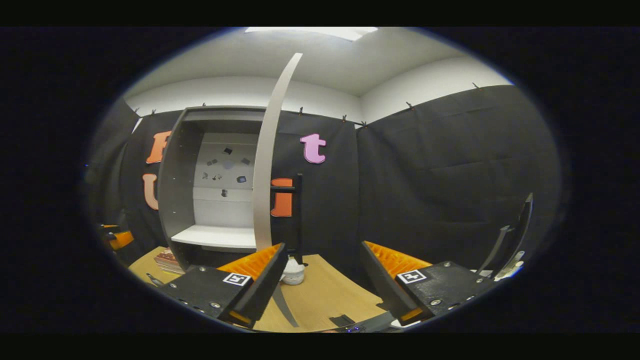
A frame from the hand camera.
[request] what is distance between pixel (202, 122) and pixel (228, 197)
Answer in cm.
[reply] 45.3 cm.
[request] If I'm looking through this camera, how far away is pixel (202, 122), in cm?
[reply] 51.1 cm.
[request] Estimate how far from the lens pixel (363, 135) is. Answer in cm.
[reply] 131.1 cm.
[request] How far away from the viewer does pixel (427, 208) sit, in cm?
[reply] 74.3 cm.
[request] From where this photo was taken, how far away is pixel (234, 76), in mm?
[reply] 1311 mm.
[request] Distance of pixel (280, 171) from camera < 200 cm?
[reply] Yep.
